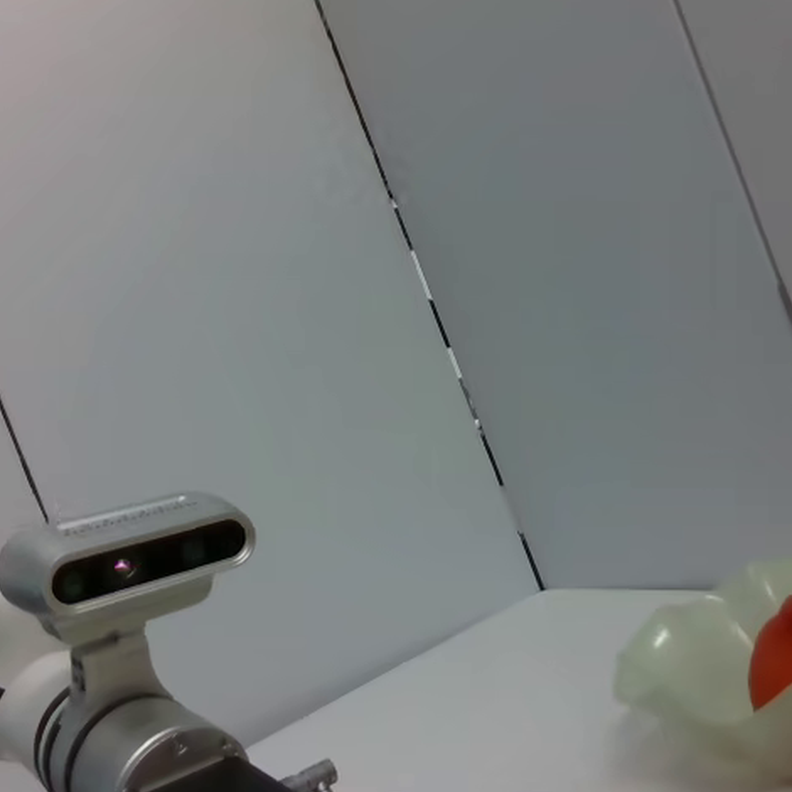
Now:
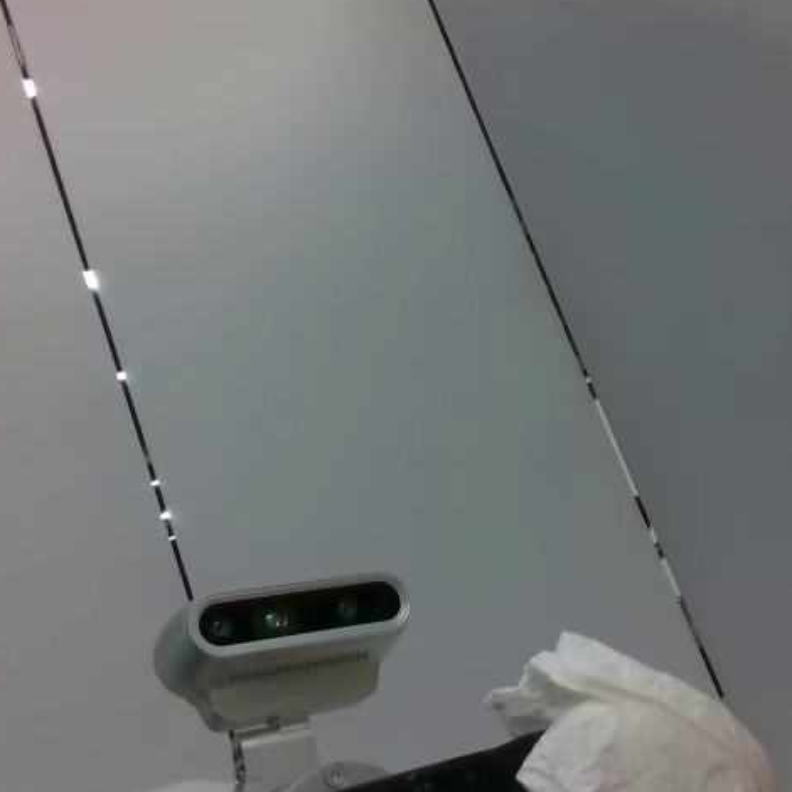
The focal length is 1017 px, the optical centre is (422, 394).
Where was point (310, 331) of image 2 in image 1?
[100, 108]
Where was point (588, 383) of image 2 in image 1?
[379, 178]
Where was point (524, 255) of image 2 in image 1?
[319, 45]
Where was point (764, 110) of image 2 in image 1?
out of view
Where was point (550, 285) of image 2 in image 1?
[344, 78]
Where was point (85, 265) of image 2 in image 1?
out of view
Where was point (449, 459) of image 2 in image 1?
[244, 245]
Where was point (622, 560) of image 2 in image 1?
[405, 344]
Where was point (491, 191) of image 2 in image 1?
out of view
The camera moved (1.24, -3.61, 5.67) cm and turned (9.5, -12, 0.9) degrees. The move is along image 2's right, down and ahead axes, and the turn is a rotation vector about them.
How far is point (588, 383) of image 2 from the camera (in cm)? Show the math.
Match in image 1: (379, 178)
Lens distortion: small
Without the rotation = (379, 178) rotated by (-9.5, 12, -0.9) degrees = (591, 348)
Disparity in y = 348 - 383 = -35 px
Pixels from centre = 348 - 394 = -46 px
Depth = (focal length · move down - pixels from centre · move ahead) / disparity = (1017 · (-3.61) - (-46) · 5.67) / (-35) = (-3671.37 - (-260.82)) / (-35) = -3410.55 / (-35) = 97.4 cm
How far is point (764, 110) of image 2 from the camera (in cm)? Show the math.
Match in image 1: out of view, so can't triangulate
Depth by eye ≈ 68.7 cm
